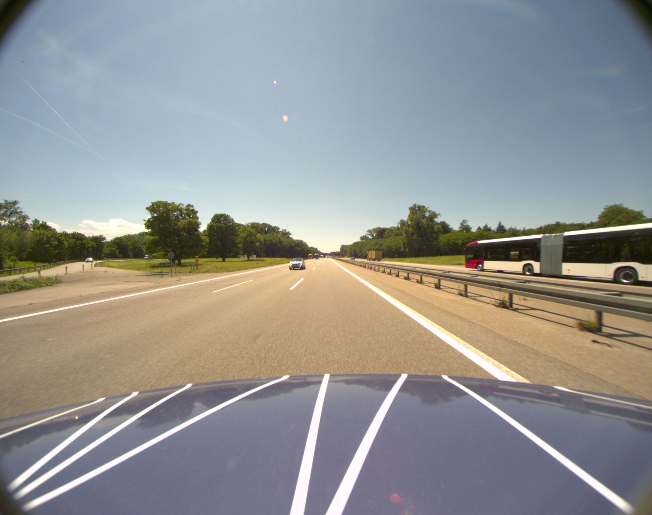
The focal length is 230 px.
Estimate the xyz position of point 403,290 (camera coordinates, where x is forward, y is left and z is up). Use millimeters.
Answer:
(10566, -3498, -1404)

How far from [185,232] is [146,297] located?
3864 cm

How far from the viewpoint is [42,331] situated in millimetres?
5948

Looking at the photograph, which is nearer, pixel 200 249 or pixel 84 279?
pixel 84 279

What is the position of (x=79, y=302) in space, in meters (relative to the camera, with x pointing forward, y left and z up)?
(10.14, 10.96, -1.89)

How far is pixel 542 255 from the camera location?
20.1 meters

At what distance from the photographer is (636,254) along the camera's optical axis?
14.1m

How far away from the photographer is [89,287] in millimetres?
15954

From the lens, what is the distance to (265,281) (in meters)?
16.7

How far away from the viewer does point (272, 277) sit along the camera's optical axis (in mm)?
19439

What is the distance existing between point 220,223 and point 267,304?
79.1 meters

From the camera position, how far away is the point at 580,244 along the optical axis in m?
15.0

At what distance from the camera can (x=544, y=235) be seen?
17698 mm

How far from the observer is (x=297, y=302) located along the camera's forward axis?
8.51m

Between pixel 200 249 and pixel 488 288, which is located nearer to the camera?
pixel 488 288

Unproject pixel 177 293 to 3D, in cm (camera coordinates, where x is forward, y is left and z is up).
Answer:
(1199, 783, -175)

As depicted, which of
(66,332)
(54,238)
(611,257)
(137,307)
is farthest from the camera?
(54,238)

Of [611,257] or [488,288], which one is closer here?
[488,288]

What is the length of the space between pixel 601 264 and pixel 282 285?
1921cm

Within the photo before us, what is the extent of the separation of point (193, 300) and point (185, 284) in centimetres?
815

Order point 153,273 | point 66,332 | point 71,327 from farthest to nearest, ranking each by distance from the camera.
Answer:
point 153,273, point 71,327, point 66,332

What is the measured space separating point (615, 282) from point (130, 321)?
26.4 m

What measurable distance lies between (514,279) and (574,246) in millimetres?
4075
